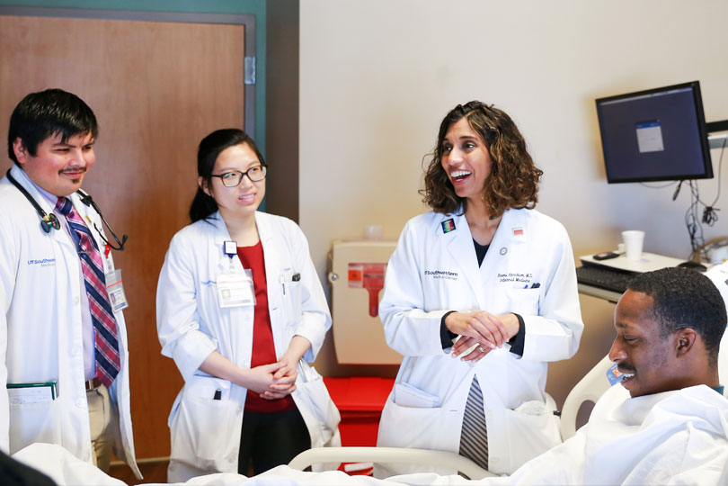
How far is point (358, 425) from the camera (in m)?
2.506
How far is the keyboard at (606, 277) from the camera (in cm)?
262.9
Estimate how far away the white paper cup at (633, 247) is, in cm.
276.2
